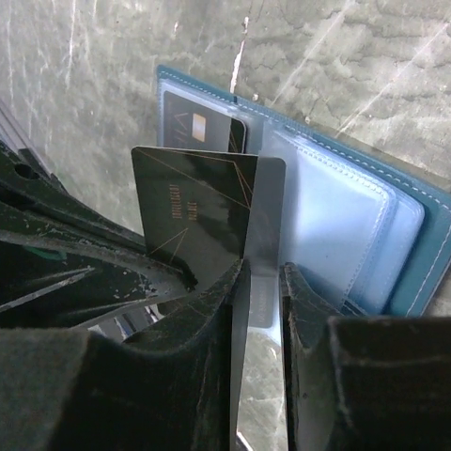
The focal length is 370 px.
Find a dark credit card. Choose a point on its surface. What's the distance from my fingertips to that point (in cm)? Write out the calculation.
Where the fingertips would meet: at (270, 264), depth ≈ 14.9 cm
Dark credit card: at (194, 193), depth ≈ 13.7 cm
Ahead = object depth − fingertip depth = 13.7 − 14.9 = -1.2 cm
Right of the fingertips ≈ -2.8 cm
Down from the fingertips ≈ -2.8 cm
Total distance = √(ahead² + right² + down²) = √((-1.2)² + (-2.8)² + (-2.8)²) = 4.1 cm
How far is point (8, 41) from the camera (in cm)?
38.4
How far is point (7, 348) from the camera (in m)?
0.033
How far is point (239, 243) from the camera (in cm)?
14.9
